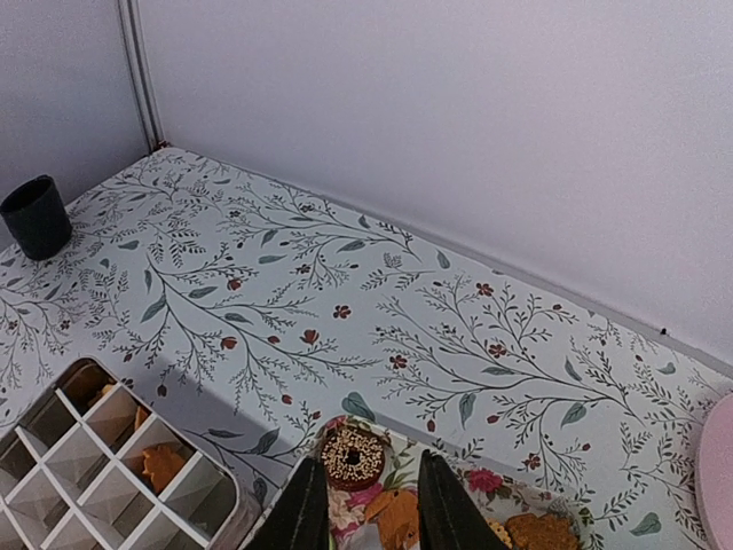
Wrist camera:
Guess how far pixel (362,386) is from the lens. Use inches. 12 in
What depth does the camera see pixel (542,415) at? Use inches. 11 in
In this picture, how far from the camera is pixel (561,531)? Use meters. 0.20 m
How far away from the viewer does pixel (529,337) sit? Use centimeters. 34 cm
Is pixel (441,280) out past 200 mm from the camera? yes
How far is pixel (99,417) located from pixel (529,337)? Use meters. 0.37 m
